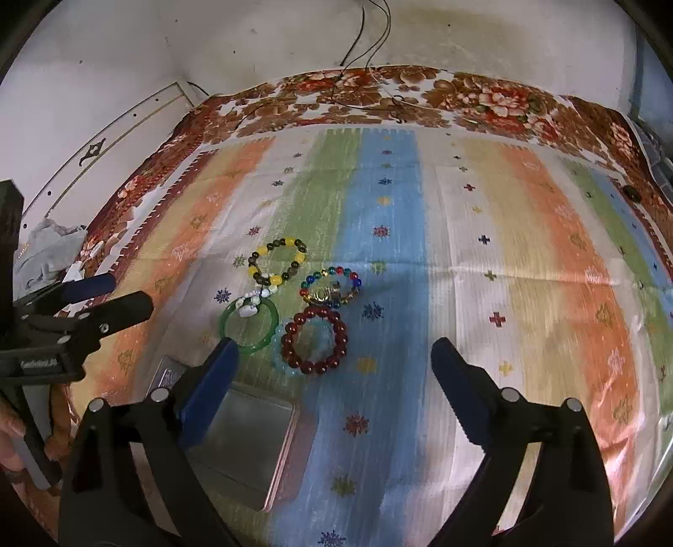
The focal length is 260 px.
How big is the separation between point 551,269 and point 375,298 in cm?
24.8

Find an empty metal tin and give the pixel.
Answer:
(244, 442)

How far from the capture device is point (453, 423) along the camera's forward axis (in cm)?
18.1

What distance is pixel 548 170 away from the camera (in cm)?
39.0

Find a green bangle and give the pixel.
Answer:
(249, 326)

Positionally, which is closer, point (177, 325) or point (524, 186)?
point (177, 325)

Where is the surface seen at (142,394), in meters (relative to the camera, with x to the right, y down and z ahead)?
(-0.238, 0.150, 0.224)

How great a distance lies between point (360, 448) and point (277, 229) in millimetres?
302

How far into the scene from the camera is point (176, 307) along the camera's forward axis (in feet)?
1.00

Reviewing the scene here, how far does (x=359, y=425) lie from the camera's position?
198 mm

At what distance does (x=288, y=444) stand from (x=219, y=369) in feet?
0.32

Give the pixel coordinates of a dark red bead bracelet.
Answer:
(314, 339)

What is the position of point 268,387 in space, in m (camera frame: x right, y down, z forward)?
(-0.068, 0.115, 0.235)

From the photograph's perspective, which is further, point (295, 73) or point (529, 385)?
point (295, 73)

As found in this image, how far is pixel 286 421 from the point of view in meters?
0.15

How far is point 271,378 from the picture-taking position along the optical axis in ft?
0.79

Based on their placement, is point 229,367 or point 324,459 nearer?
point 229,367

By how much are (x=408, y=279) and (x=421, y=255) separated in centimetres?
3.9

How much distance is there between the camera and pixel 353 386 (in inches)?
8.80

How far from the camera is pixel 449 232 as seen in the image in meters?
0.32

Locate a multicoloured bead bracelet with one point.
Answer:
[330, 286]

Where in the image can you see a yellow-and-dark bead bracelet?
(278, 266)
